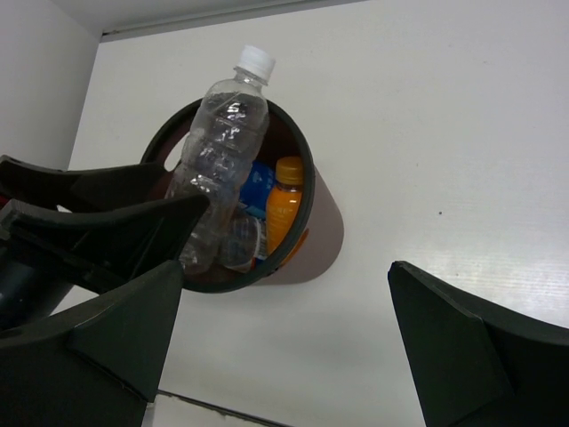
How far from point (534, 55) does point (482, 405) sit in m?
0.587

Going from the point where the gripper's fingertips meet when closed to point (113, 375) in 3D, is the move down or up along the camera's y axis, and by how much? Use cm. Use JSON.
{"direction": "down", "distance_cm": 2.0}

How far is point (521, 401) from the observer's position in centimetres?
6.6

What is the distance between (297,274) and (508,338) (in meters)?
0.374

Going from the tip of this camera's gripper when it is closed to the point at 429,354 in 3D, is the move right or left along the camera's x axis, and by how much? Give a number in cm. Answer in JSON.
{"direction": "right", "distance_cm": 4.6}

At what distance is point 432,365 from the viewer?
10.7 cm

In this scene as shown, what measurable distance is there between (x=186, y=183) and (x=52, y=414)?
0.236 metres

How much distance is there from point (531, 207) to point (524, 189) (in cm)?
2.5

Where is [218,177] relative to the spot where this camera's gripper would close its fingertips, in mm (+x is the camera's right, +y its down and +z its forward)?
(-58, -55, 145)

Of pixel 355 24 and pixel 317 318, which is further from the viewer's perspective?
pixel 355 24

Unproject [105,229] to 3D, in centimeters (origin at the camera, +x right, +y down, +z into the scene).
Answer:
(-11.1, 0.7, 20.8)

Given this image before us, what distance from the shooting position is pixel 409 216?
505mm

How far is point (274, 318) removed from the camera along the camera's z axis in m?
0.538

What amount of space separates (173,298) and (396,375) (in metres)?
0.418

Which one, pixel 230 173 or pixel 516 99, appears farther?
pixel 516 99

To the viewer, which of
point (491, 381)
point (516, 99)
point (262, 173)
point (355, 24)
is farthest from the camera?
point (355, 24)

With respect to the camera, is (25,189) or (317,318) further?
(317,318)

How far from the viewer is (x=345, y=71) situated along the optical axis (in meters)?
0.590

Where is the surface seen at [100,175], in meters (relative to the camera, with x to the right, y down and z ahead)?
(-0.160, -0.035, 0.292)

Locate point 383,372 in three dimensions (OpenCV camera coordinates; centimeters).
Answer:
(12.6, 21.0, 47.2)

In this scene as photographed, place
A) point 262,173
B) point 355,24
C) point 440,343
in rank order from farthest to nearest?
point 355,24, point 262,173, point 440,343

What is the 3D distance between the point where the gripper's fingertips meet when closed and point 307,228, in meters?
0.180

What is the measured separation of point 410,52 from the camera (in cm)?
55.9

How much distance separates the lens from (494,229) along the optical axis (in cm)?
46.5

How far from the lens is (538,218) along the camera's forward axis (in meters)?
0.451

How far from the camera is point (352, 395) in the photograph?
1.568 ft

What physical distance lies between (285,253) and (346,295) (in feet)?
0.815
